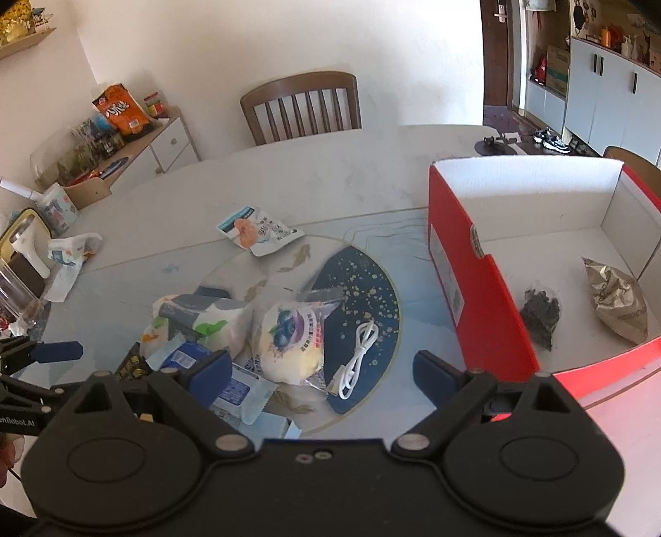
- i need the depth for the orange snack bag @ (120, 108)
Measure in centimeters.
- 82.0 cm
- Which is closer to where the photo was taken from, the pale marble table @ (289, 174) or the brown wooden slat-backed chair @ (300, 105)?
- The pale marble table
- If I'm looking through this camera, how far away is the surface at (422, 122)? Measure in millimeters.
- 1136 mm
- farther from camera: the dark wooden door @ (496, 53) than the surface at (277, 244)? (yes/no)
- Yes
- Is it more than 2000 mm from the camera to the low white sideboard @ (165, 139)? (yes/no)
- No
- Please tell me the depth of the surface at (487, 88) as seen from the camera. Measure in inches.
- 87.1 in
